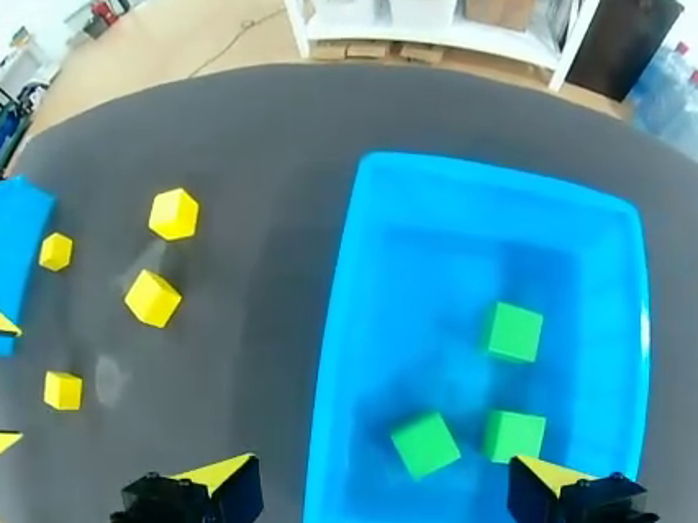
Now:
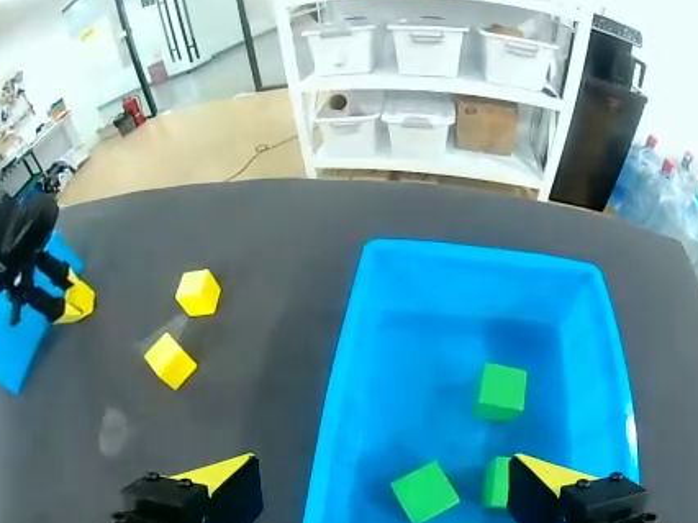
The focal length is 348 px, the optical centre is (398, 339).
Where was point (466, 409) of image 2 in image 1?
[472, 347]
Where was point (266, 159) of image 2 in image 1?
[252, 36]
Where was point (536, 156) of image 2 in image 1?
[554, 36]
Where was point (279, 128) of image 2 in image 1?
[266, 2]
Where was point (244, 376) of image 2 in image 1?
[233, 309]
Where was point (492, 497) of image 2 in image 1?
[494, 452]
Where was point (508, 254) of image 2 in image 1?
[536, 186]
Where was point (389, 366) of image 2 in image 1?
[390, 296]
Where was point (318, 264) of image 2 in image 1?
[307, 170]
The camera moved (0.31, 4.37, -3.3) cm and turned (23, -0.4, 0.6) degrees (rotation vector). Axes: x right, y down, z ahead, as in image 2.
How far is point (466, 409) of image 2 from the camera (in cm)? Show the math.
In image 1: (472, 347)
Lens distortion: small
Without the rotation = (472, 347) rotated by (-23, 0.4, -0.6) degrees = (483, 495)
Parallax in y = 495 − 409 = 86 px
Pixels from centre = 495 − 339 = 156 px
Depth = (focal length × move down − pixels from centre × move ahead) ÷ parallax = (348 × 4.37 − 156 × (-3.3)) ÷ 86 = (1520.76 − (-514.8)) ÷ 86 = 2035.56 ÷ 86 = 23.7 cm
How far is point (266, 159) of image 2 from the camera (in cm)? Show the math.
In image 1: (252, 36)
Lens distortion: too large to triangulate
Depth by eye ≈ 170.4 cm
